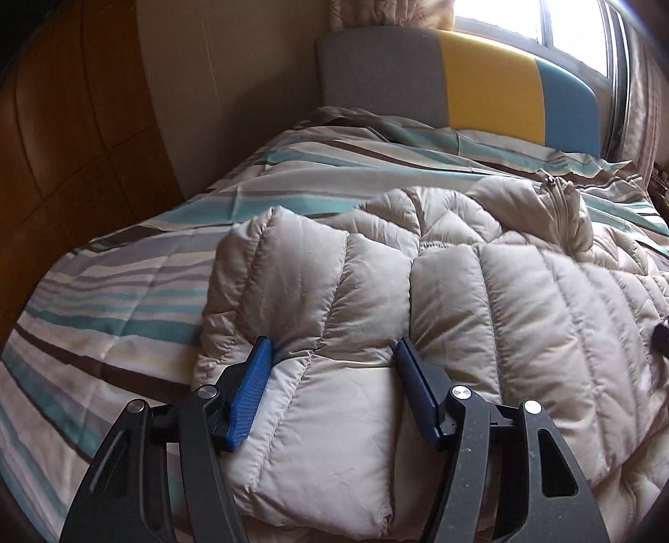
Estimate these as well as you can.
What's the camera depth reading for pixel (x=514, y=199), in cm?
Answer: 19.2 cm.
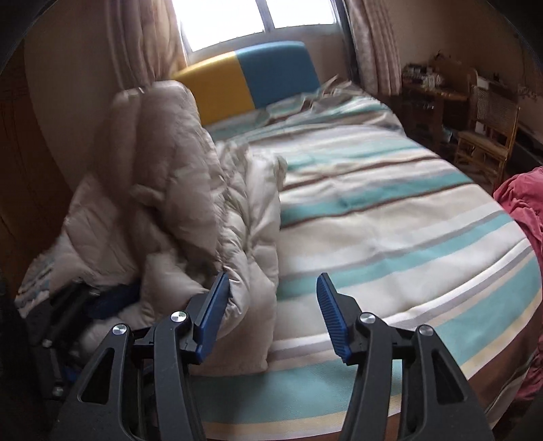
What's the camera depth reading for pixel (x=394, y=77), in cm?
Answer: 88.5 cm.
